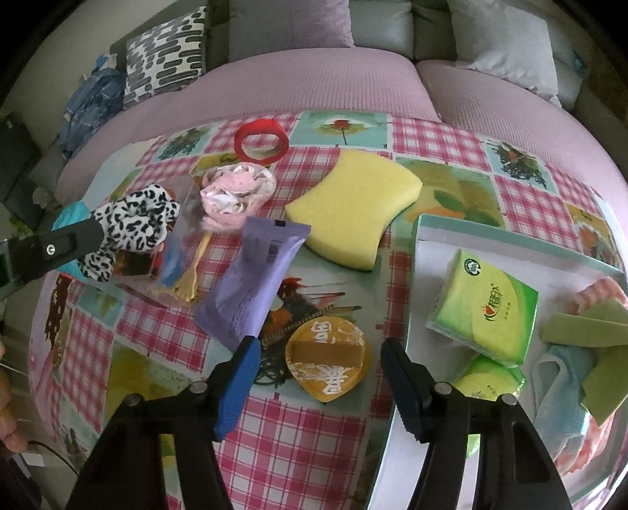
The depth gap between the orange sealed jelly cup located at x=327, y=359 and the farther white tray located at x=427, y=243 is 4 centimetres.
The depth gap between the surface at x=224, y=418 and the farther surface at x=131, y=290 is 8 centimetres.
